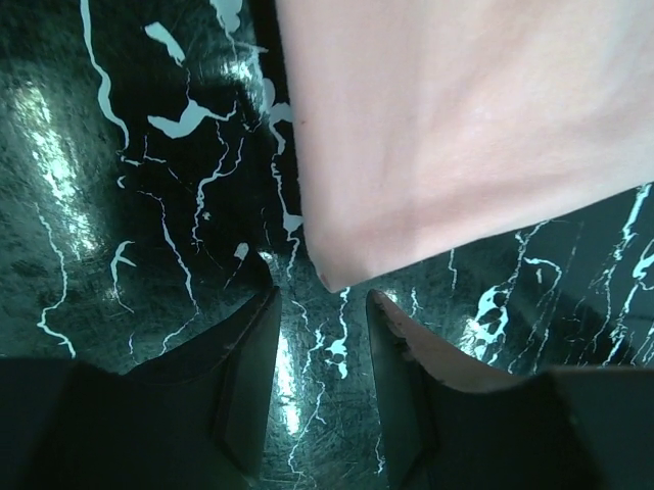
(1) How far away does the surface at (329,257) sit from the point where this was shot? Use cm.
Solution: 14.1 cm, roughly.
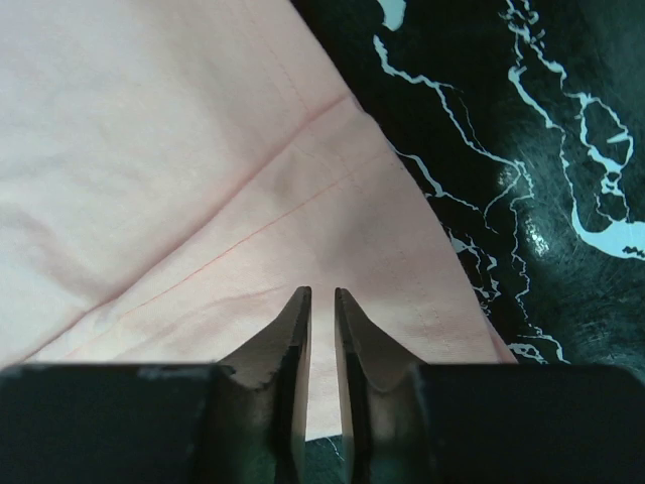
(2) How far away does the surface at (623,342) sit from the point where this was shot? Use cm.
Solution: 14.2 cm, roughly.
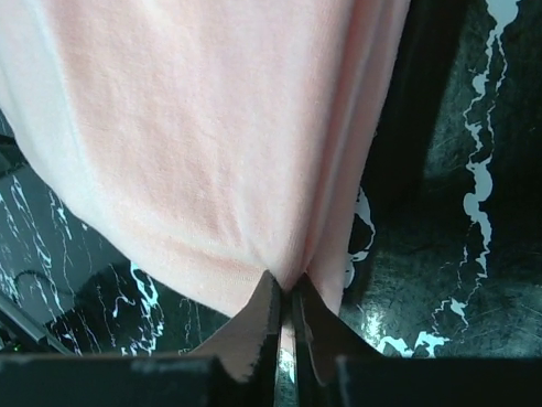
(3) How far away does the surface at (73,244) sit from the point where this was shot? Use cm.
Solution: 33.2 cm, roughly.
